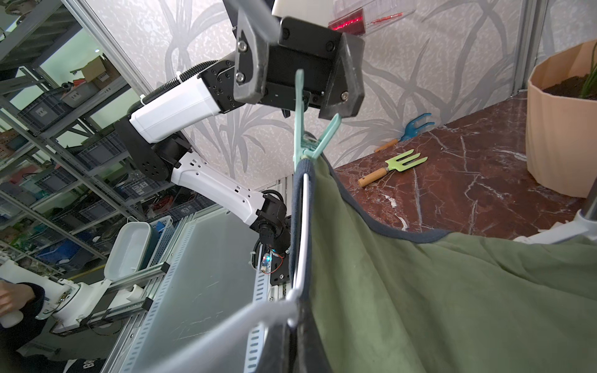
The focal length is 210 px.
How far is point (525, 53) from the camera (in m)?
0.571
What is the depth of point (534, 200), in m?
0.388
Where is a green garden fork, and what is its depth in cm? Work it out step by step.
Pixel: (396, 163)
Edges: (358, 180), (420, 154)
Size in pixels = √((420 - 358)² + (180 - 154)²) = 67 px
Actual size ≈ 18.7 cm
Depth = focal length · actual size / size in pixels = 210 · 18.7 / 67 = 58.6 cm
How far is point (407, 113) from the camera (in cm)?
68.8
